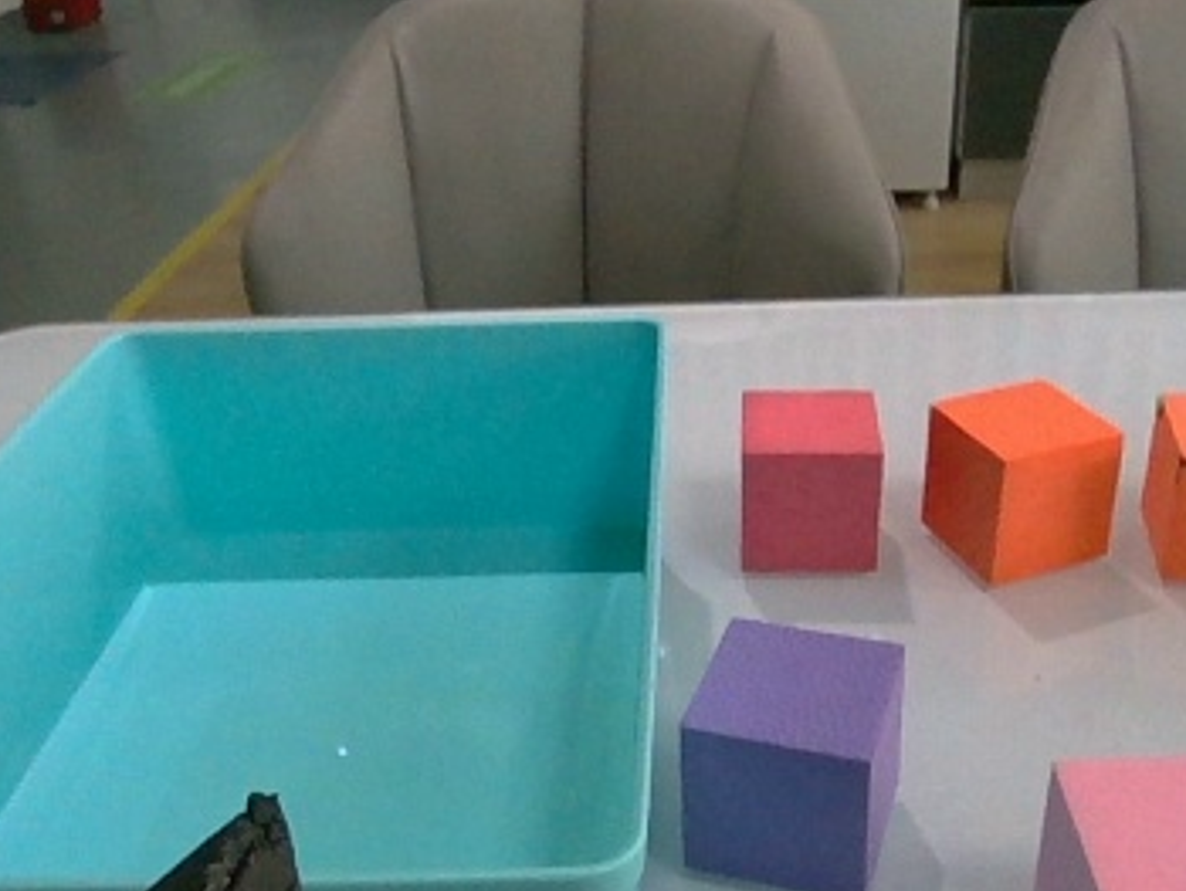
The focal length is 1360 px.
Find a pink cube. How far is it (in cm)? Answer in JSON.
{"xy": [811, 442], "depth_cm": 56.0}
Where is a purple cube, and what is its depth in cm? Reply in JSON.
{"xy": [791, 730], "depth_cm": 39.8}
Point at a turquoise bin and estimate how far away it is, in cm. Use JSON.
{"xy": [323, 567], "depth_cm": 59.7}
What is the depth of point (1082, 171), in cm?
97.9
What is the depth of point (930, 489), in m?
0.602
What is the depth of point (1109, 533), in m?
0.588
